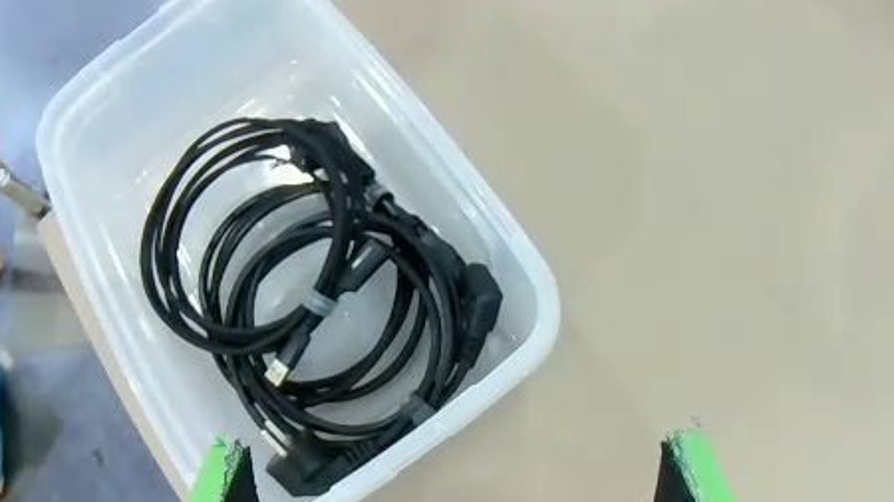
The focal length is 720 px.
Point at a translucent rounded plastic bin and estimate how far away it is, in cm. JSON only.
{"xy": [251, 40], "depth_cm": 48.7}
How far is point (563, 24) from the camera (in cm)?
51.6
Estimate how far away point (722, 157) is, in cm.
46.6
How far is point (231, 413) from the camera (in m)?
0.43
